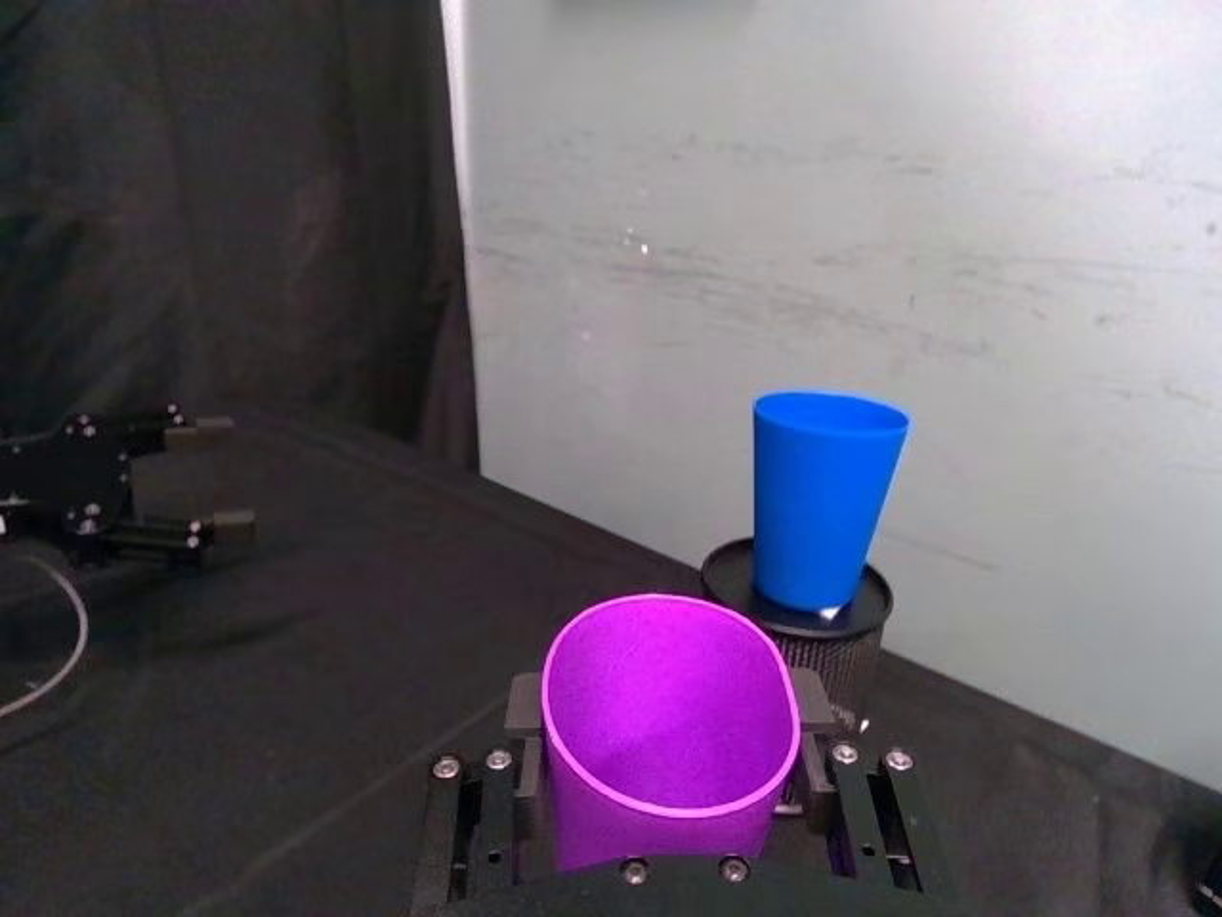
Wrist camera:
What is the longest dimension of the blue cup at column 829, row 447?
9.5 cm
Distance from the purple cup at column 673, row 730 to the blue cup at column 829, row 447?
14.5 cm
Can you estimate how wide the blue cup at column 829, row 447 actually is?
5.0 cm
